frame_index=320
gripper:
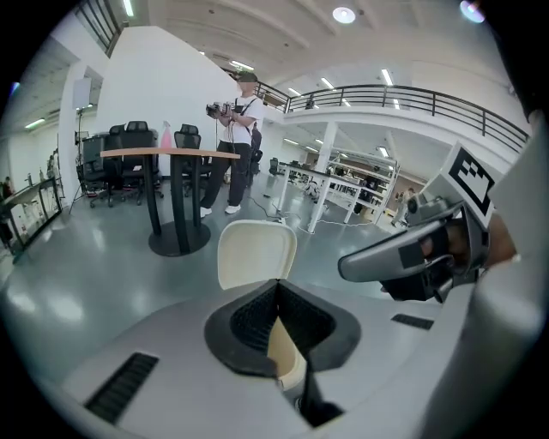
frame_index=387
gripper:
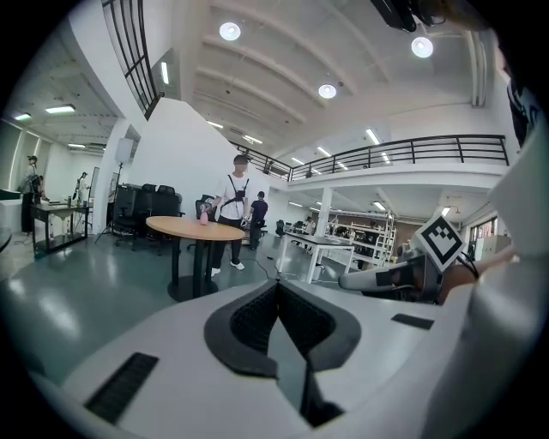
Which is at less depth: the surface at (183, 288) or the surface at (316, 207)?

the surface at (183, 288)

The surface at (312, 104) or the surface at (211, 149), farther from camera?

the surface at (312, 104)

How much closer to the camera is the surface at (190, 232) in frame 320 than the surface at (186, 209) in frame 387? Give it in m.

1.68 meters

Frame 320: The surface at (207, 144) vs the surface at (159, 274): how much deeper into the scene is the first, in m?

1.74 meters

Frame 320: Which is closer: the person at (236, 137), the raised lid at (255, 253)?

the raised lid

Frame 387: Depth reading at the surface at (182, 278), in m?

1.32 meters

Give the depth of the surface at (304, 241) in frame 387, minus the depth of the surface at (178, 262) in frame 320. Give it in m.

1.00 meters

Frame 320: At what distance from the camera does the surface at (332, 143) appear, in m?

3.26 meters

